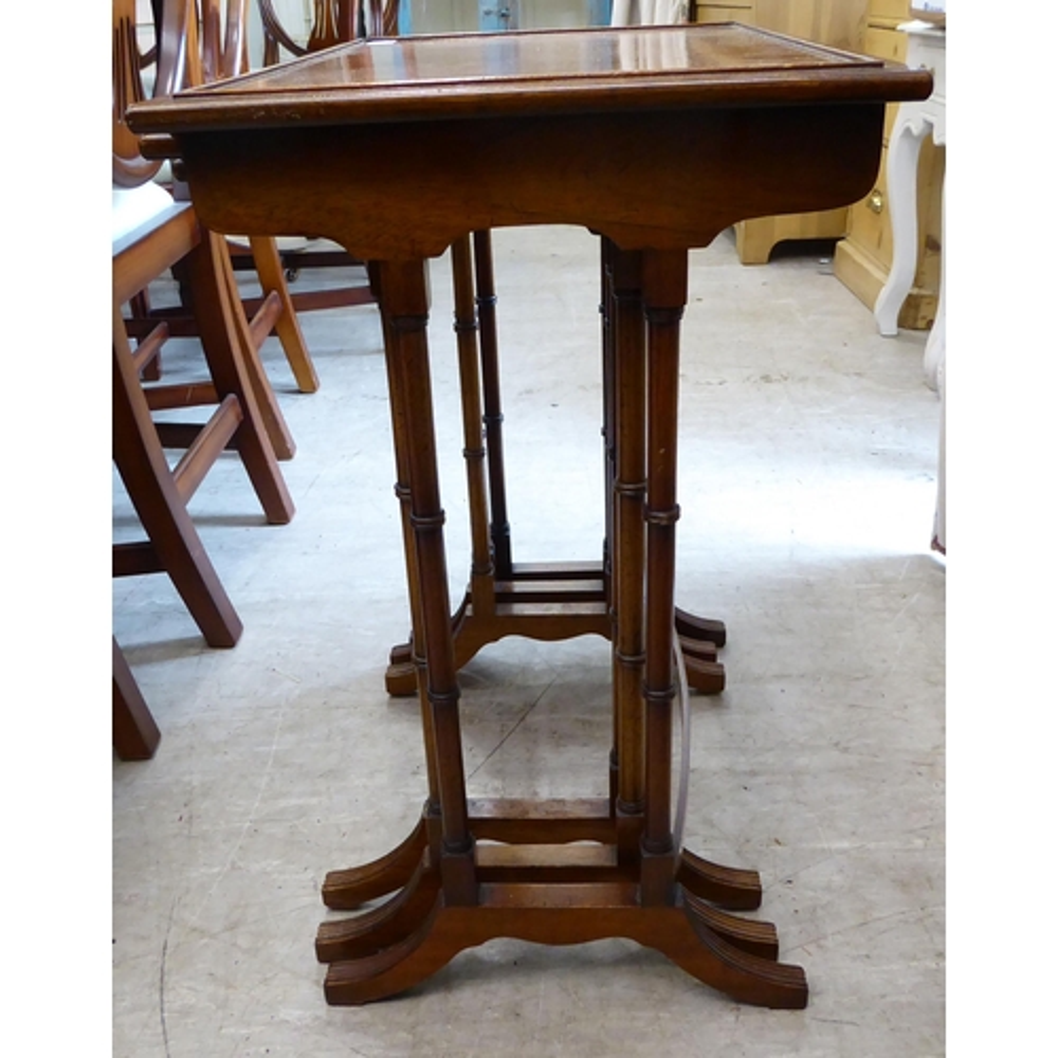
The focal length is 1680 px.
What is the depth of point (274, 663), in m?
1.62
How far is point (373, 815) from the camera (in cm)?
138.4
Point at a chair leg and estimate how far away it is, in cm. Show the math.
Location: (163, 504)
Opposite edges: (117, 305), (219, 644)
Size in the image = √((219 − 117)² + (644 − 305)²) = 354 px
Real size ≈ 32.9 cm
Distance = focal length × real size ÷ size in the image = 1680 × 32.9 ÷ 354 = 156.1 cm
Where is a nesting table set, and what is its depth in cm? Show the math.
Location: (426, 202)
Opposite edges: (527, 32), (553, 938)
Size in the image = √((553 − 527)² + (938 − 32)²) = 906 px
Real size ≈ 56.3 cm
Distance = focal length × real size ÷ size in the image = 1680 × 56.3 ÷ 906 = 104.4 cm
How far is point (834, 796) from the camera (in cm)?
138.0
